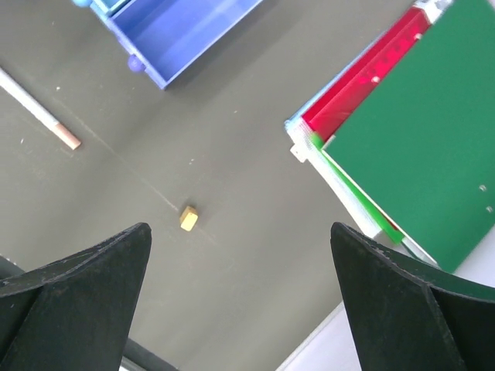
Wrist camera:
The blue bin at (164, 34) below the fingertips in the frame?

no

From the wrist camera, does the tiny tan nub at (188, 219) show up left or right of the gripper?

left

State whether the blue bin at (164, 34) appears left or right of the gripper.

left

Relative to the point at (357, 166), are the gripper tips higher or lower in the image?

lower

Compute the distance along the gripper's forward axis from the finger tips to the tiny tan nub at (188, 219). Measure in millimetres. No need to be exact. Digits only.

131

